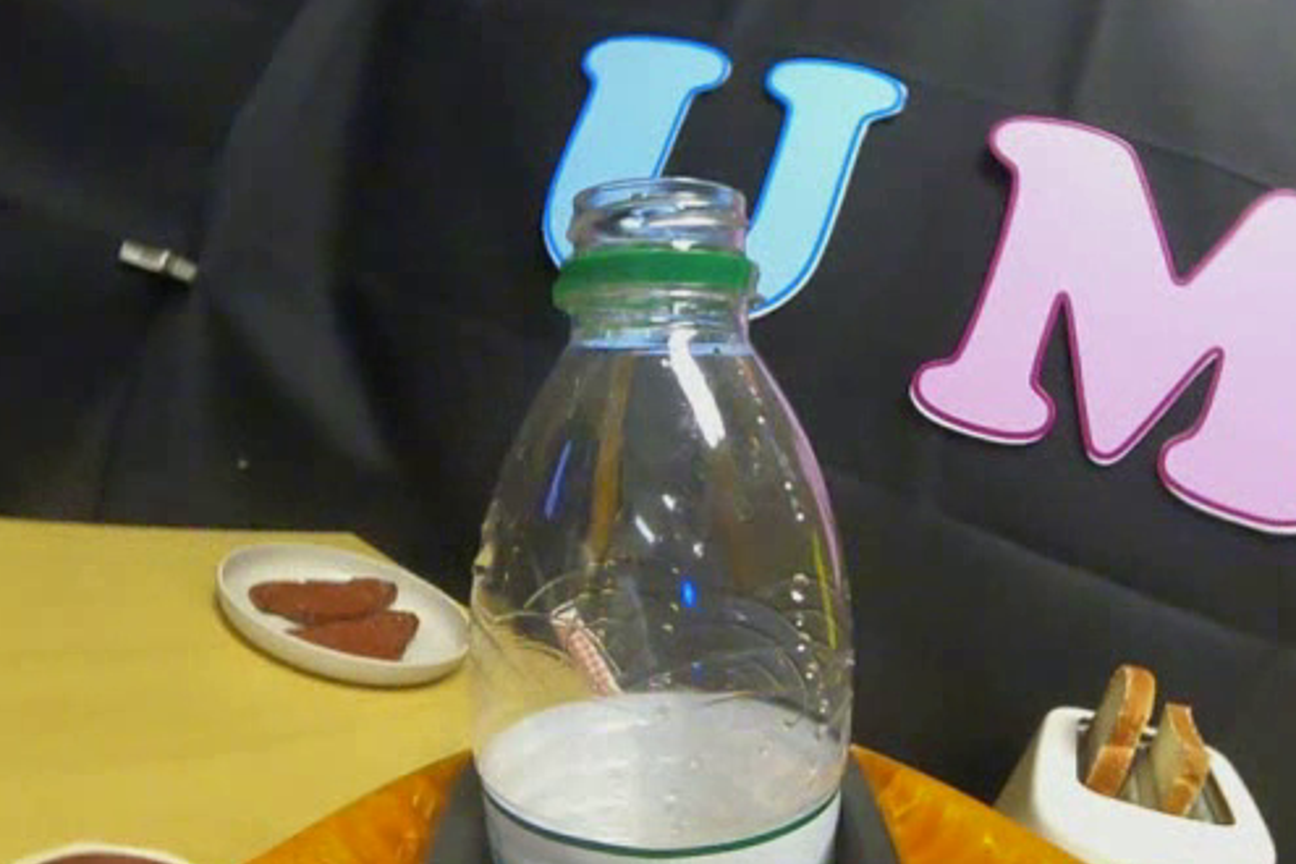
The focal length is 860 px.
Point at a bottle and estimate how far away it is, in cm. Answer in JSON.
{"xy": [655, 661], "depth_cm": 10.5}
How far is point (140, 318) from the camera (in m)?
1.038
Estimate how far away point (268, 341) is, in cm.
100.7
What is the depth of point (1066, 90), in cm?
63.4
